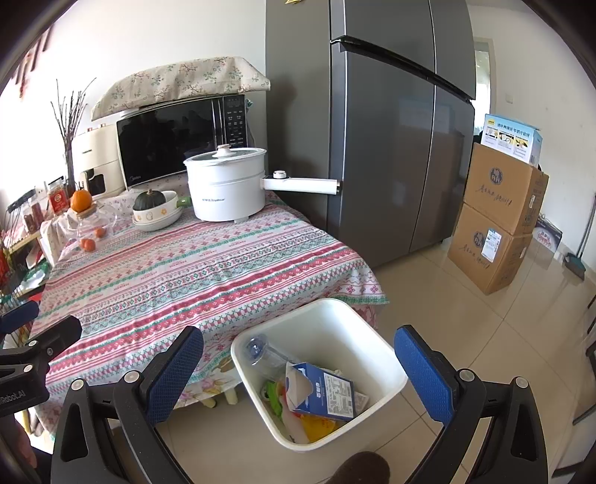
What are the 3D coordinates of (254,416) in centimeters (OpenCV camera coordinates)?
(-10.9, 36.9, 45.3)

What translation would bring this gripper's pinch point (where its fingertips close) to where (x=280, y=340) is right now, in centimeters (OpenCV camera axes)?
(-3.6, 11.0, 27.8)

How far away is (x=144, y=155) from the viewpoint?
55.6 centimetres

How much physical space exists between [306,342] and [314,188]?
14.84 inches

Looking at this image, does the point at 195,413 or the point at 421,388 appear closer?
the point at 421,388

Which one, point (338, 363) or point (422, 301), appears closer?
point (338, 363)

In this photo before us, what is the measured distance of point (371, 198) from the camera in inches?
26.00

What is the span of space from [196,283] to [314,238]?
0.272 meters

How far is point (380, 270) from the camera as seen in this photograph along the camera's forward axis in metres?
0.906

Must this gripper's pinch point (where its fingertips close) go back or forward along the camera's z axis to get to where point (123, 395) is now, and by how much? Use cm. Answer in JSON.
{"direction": "back", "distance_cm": 7.9}

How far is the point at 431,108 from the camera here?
1.898 feet

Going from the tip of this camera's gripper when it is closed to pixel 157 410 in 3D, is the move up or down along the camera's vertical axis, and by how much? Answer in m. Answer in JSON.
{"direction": "down", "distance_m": 0.017}

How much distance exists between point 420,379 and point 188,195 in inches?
33.13

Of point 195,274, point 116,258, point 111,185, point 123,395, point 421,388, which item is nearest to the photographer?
point 123,395

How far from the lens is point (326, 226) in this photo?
73.8cm

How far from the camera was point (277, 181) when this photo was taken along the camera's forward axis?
573 millimetres

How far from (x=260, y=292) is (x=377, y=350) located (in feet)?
0.718

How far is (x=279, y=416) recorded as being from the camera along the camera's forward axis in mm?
373

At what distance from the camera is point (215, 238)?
525 millimetres

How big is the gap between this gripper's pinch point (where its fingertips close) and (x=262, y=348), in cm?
22.9

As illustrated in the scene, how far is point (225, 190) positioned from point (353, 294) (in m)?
0.386

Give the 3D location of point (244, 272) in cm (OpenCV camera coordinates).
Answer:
(-10.1, 2.0, 41.1)

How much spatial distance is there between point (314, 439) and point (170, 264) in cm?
45.6

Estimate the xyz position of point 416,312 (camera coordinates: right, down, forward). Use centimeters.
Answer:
(41.0, 17.8, 72.0)

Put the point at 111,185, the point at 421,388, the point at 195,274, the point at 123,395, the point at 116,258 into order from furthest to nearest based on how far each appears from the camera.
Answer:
the point at 111,185 → the point at 116,258 → the point at 195,274 → the point at 421,388 → the point at 123,395

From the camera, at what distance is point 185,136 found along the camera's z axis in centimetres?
59.7
